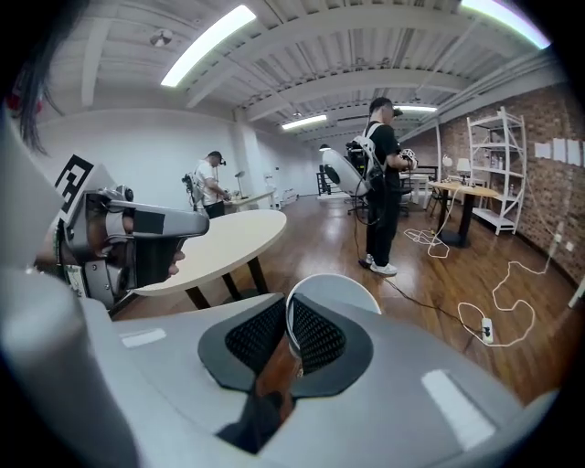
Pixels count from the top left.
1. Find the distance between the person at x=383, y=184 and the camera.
84cm
